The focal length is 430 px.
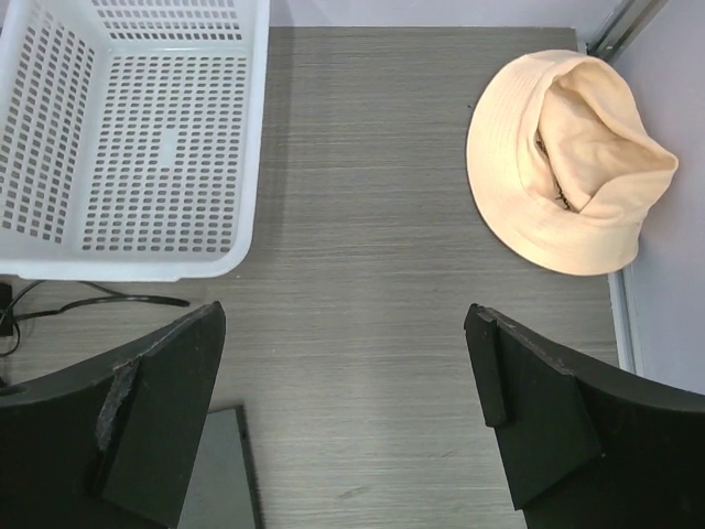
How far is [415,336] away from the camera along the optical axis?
46.6 centimetres

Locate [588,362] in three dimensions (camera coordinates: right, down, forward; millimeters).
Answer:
(51, 21, 94)

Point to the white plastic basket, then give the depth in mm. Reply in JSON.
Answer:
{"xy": [132, 268], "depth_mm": 376}

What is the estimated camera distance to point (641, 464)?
62 mm

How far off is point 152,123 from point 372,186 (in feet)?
0.903

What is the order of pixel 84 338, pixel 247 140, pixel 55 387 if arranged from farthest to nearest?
1. pixel 84 338
2. pixel 247 140
3. pixel 55 387

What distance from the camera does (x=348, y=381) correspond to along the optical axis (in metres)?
0.455

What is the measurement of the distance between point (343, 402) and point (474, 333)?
1.077ft

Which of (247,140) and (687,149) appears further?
(687,149)

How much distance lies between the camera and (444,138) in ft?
1.701

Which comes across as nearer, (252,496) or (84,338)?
(252,496)

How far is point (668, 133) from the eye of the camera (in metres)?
0.470

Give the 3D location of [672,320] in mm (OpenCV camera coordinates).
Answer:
(336, 59, 451)

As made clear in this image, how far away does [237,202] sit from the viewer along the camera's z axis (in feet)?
1.618

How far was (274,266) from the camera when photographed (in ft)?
1.584

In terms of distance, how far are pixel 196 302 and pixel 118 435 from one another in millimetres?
409

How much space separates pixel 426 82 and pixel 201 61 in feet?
0.927

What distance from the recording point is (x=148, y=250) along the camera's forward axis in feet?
1.577

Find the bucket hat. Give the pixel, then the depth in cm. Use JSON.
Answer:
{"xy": [567, 165], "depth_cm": 47.9}
